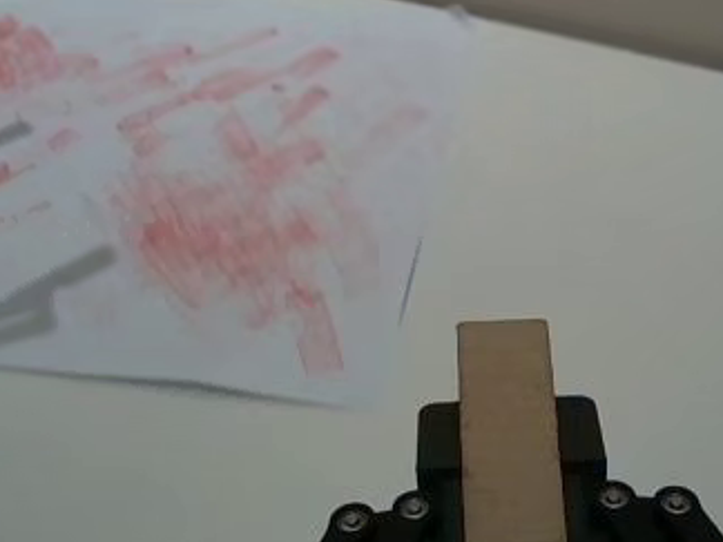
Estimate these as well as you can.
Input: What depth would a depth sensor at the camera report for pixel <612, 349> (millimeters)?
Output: 274 mm
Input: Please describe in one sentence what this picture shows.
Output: The picture shows a sheet of white paper with red and grey marks lying on a white surface, with a flat tan piece between black gripper parts in the foreground.
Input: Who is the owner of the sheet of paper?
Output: The owner of the paper cannot be determined from this photo.
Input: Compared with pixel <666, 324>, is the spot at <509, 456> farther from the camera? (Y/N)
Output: N
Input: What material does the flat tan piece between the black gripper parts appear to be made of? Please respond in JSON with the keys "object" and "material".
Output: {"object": "flat tan piece", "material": "wood or a wood-like material"}
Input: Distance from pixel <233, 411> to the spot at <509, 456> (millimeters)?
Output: 142 mm
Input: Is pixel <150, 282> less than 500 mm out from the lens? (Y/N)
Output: Y
